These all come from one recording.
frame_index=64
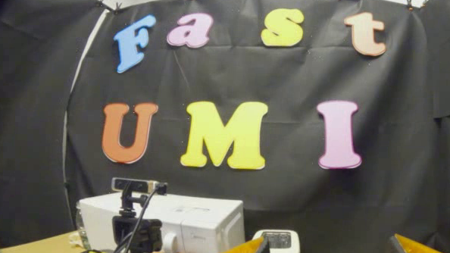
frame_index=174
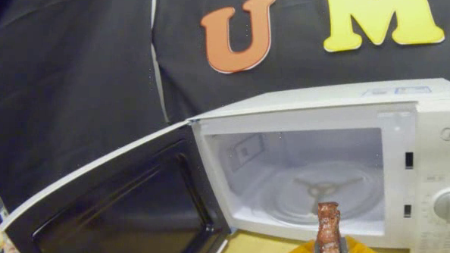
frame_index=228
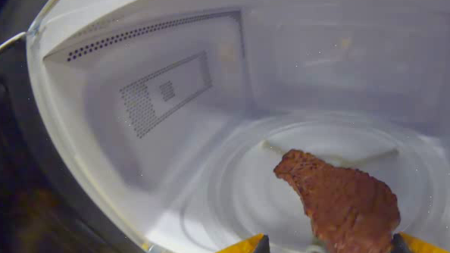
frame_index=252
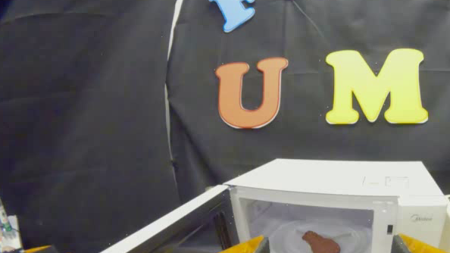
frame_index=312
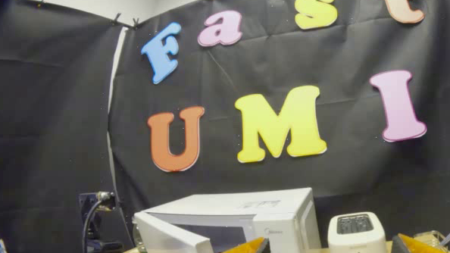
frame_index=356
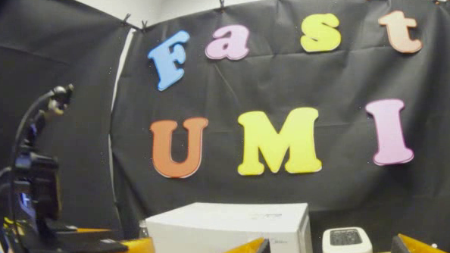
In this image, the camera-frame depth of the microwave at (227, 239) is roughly 0.522 m.
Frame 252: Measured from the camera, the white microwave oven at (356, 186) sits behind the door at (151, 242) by 0.054 m.
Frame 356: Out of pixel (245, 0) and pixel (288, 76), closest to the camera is pixel (288, 76).
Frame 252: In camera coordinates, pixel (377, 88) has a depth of 0.687 m.
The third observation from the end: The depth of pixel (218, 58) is 0.982 m.
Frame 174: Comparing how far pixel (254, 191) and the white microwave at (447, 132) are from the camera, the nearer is the white microwave at (447, 132).
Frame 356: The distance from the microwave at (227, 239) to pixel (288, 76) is 0.803 m.
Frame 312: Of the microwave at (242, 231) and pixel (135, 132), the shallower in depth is the microwave at (242, 231).
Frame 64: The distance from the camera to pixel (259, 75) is 1.018 m.
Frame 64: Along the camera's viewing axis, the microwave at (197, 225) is 0.484 m out.
